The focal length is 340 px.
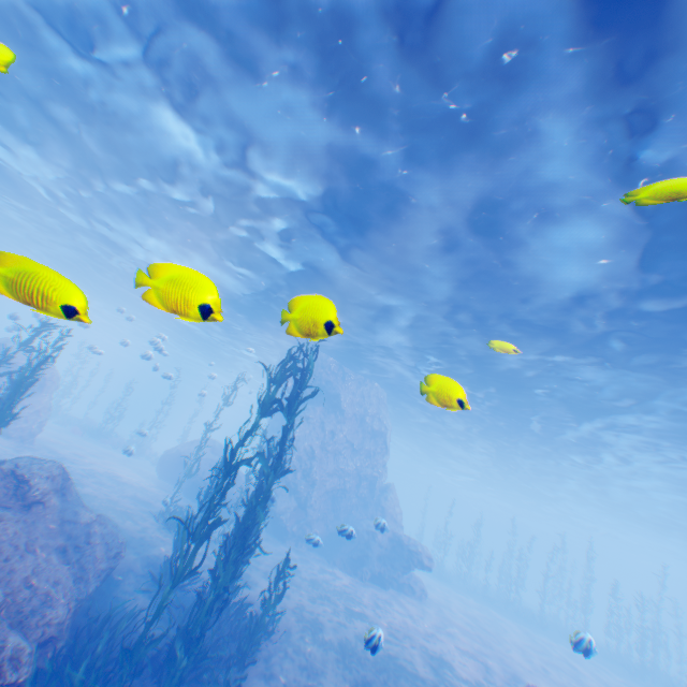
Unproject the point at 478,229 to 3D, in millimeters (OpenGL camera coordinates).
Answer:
(4256, 3612, -10852)

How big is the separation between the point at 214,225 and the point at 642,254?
16.4 meters

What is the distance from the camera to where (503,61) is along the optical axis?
694 cm

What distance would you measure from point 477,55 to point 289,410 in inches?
370

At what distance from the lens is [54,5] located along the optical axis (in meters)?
9.52

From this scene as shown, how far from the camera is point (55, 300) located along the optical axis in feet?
9.23

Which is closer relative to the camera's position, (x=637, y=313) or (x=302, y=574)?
(x=637, y=313)

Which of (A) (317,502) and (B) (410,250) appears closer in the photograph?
(B) (410,250)

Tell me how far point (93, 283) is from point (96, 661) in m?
36.0

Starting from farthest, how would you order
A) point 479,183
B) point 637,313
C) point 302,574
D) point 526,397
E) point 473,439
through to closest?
point 473,439 → point 526,397 → point 302,574 → point 637,313 → point 479,183

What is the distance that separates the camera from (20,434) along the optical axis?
18516 millimetres

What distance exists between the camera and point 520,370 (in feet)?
58.5

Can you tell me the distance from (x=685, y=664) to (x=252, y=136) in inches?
3446

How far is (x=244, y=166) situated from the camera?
483 inches

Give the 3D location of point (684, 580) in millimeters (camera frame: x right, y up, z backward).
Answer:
(64988, -45134, -65500)

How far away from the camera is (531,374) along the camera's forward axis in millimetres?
17672

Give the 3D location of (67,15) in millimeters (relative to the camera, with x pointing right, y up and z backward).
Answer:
(-7745, 9189, -9625)

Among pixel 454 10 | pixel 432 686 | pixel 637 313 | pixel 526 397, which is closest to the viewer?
pixel 454 10

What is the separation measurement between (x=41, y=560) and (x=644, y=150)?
639 inches

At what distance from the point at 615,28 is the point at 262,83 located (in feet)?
25.6

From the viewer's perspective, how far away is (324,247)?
48.2 ft

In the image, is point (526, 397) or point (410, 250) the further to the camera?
point (526, 397)

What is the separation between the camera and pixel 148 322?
40.8 metres
